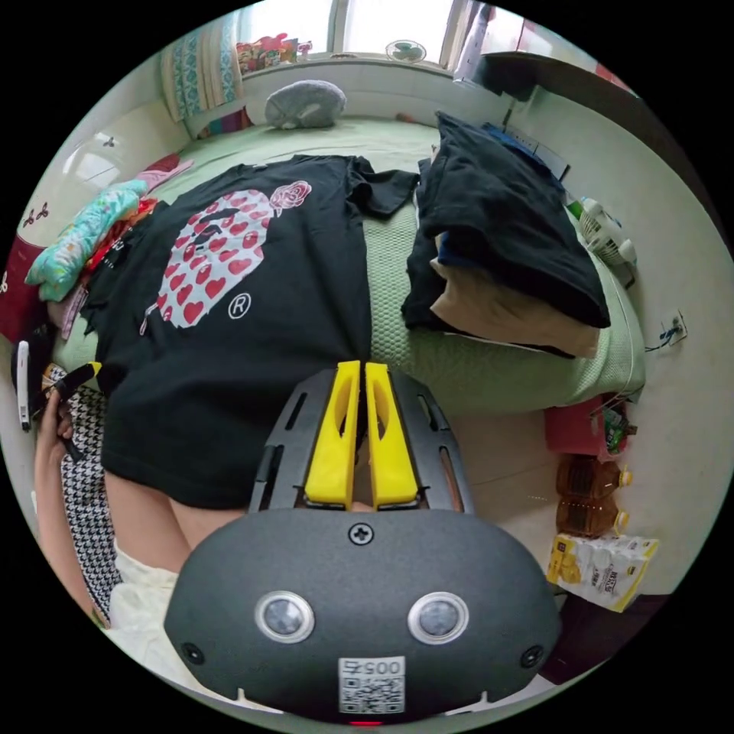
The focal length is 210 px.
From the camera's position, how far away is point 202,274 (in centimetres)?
28.2

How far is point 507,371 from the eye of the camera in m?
0.279

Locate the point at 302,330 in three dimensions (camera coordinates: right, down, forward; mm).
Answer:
(-85, -50, 261)

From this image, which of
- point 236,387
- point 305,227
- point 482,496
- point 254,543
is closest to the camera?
point 254,543

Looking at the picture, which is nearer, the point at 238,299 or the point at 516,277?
the point at 516,277

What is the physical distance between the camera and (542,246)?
16.0 centimetres

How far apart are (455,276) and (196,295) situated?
0.383 metres

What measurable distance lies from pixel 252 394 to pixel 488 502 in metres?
0.839

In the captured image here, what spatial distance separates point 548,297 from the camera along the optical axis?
0.178 metres

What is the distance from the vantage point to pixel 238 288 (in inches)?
10.81

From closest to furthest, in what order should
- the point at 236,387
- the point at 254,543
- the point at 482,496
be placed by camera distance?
1. the point at 254,543
2. the point at 236,387
3. the point at 482,496

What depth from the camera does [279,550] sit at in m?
0.040

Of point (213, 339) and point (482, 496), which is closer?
point (213, 339)

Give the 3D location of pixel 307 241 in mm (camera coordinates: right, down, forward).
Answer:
(-102, -213, 308)

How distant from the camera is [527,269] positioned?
155mm

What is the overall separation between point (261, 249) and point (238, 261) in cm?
4.4

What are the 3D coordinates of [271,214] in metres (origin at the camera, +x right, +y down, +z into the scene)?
(-0.196, -0.309, 0.332)

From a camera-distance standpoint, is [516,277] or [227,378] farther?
[227,378]

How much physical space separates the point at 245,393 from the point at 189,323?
16.9 centimetres

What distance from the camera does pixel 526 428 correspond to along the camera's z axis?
705 millimetres

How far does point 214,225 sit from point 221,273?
6.73 inches

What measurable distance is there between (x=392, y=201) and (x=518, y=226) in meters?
0.279

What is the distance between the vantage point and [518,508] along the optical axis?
2.003ft
